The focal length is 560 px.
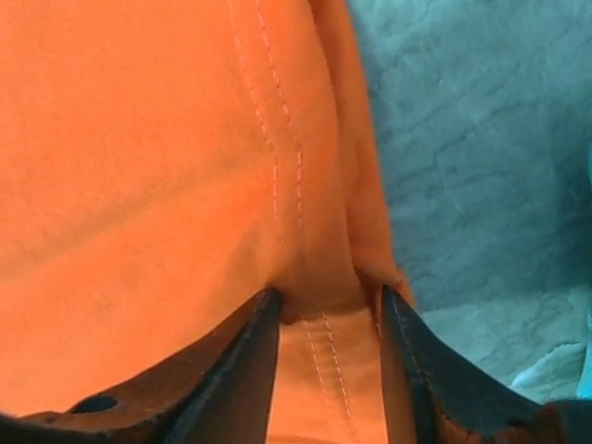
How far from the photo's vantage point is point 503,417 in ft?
0.220

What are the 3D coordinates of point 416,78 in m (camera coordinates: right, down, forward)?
(0.026, -0.031, 0.120)

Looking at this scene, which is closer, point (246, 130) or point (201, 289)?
point (246, 130)

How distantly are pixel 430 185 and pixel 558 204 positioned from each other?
32 mm

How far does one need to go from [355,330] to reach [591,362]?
6.2cm

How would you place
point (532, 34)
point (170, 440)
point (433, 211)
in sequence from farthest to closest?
point (433, 211), point (532, 34), point (170, 440)

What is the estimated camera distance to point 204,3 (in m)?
0.117

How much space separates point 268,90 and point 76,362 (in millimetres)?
101

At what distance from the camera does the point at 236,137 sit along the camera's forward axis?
0.423ft

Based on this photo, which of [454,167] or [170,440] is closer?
[170,440]

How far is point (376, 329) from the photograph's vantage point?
0.497ft

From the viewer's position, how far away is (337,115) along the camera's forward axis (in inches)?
4.88

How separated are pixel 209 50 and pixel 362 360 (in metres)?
0.091

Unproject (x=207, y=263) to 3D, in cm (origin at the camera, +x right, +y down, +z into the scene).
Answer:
(-2.3, 1.1, 14.7)

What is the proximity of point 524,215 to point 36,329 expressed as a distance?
0.137m

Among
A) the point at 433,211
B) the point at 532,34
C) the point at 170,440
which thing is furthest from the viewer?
the point at 433,211

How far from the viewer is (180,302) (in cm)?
15.4

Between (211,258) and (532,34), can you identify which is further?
(211,258)

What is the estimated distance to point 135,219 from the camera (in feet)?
0.470

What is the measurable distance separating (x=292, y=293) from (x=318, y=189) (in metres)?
0.031

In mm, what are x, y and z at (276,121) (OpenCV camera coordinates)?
(-4, -22, 125)

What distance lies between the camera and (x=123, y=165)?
0.444ft

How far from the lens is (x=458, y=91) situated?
0.120m
